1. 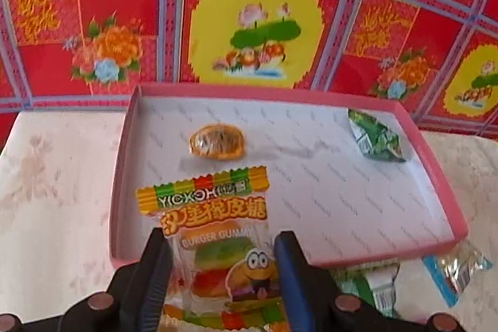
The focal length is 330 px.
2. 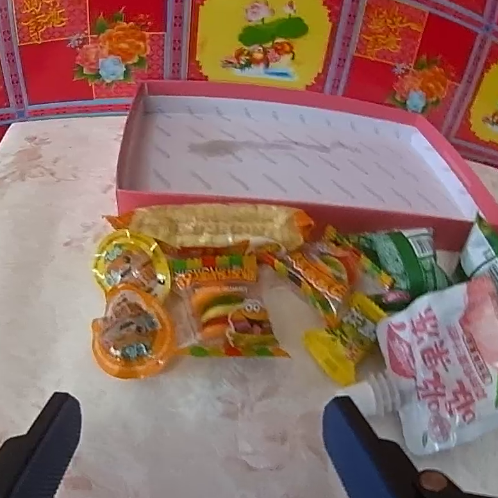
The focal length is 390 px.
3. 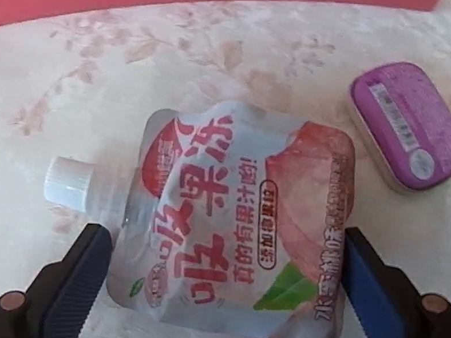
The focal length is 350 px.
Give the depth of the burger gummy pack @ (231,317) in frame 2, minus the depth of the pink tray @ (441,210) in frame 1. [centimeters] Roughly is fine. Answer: -9 centimeters
